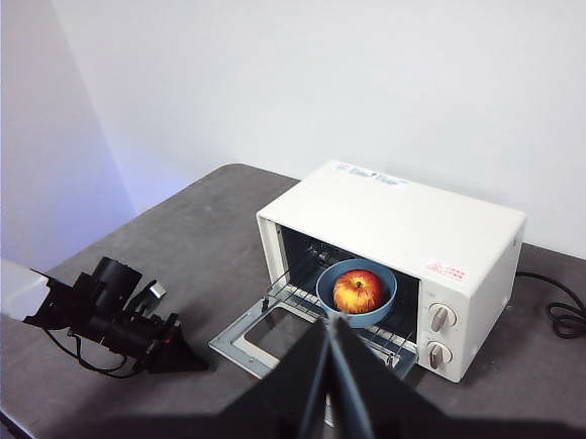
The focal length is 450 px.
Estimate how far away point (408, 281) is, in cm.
71.8
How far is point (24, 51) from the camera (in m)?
1.240
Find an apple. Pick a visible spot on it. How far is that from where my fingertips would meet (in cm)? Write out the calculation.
Where the fingertips would meet: pixel (331, 328), depth ≈ 13.4 cm
Apple: pixel (357, 291), depth ≈ 64.6 cm
Ahead = object depth - fingertip depth = 64.6 - 13.4 = 51.2 cm
Right of the fingertips ≈ 3.6 cm
Down from the fingertips ≈ 4.6 cm
Straight-line distance = sqrt(ahead^2 + right^2 + down^2) = sqrt(51.2^2 + 3.6^2 + 4.6^2) = 51.5 cm
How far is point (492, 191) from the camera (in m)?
0.913
